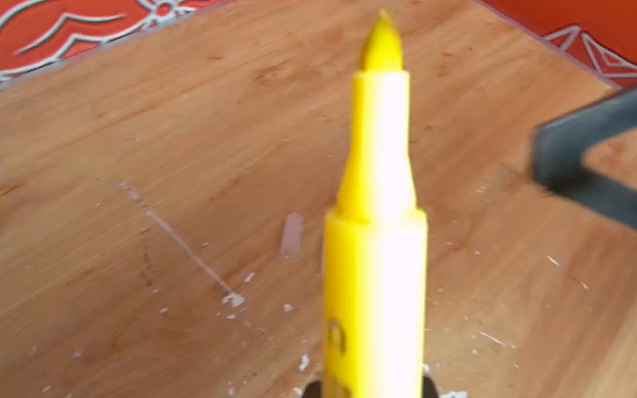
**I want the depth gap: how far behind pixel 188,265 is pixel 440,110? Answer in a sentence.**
The gap is 0.116 meters.

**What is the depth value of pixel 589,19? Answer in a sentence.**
The depth is 0.632 meters.

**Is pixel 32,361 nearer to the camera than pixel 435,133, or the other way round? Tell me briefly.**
Closer: pixel 32,361

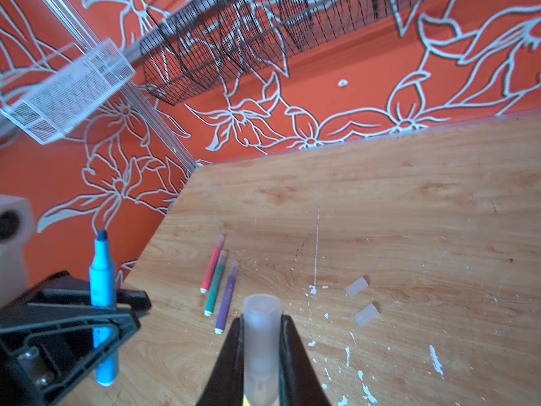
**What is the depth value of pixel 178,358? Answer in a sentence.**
The depth is 0.439 meters.

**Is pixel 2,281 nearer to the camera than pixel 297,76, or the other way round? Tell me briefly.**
Closer: pixel 2,281

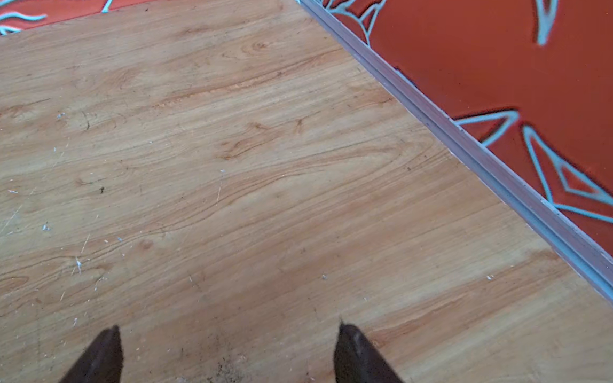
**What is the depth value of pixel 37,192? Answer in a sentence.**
The depth is 0.254 meters.

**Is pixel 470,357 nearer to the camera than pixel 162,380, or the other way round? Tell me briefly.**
Closer: pixel 162,380

